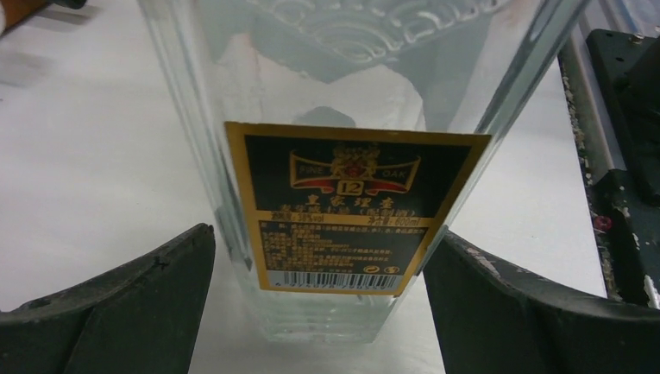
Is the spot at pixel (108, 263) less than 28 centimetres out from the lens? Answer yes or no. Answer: yes
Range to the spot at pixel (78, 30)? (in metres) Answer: 0.307 metres
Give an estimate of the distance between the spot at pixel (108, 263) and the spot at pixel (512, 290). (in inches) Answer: 7.2 inches
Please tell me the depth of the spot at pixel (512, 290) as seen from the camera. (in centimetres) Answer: 8.2 centimetres
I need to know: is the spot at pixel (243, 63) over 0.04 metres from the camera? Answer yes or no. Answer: yes
